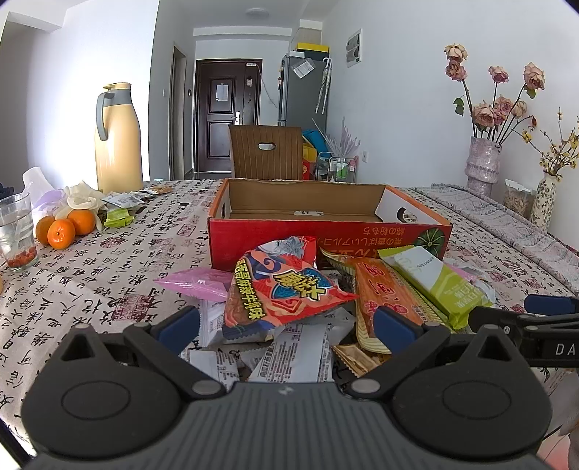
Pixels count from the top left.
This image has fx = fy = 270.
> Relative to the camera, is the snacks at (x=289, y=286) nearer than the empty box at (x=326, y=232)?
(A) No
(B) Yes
(B)
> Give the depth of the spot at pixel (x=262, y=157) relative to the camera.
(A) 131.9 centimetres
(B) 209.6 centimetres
(A)
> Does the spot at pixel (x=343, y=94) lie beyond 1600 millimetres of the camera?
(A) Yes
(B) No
(A)
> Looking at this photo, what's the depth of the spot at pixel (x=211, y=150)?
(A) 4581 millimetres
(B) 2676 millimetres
(A)
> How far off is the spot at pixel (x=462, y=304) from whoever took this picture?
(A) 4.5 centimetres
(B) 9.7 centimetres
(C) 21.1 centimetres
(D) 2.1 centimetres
(C)
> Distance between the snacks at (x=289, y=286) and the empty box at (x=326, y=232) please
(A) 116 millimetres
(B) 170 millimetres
(A)
